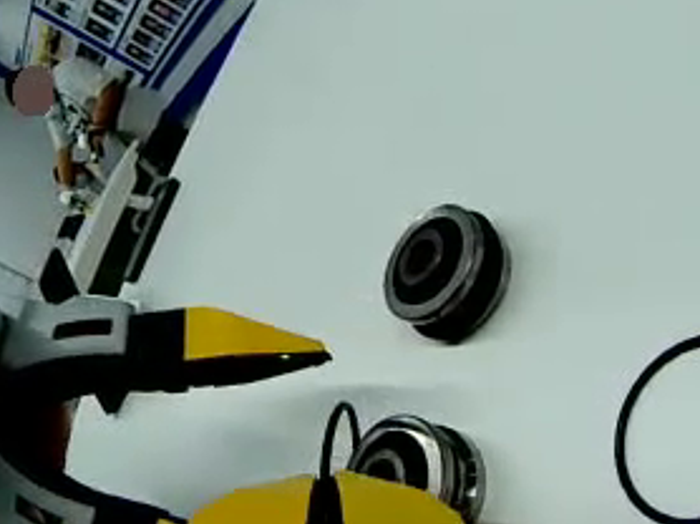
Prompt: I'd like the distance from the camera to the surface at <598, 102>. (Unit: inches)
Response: 6.4 inches

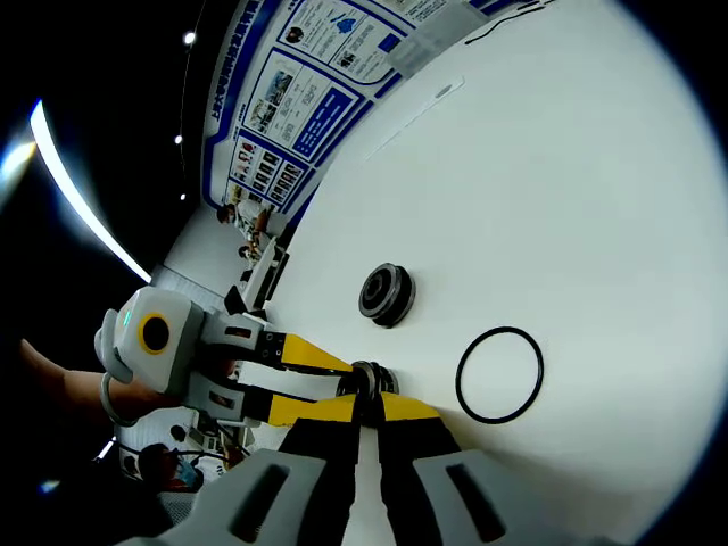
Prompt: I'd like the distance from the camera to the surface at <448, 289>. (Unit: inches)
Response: 5.4 inches

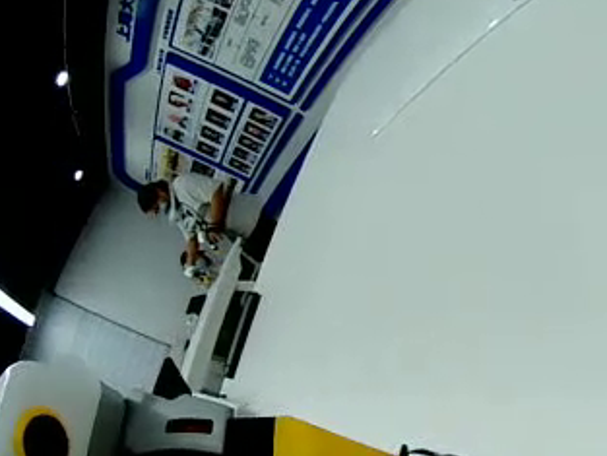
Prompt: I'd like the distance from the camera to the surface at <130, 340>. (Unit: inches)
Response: 167.0 inches

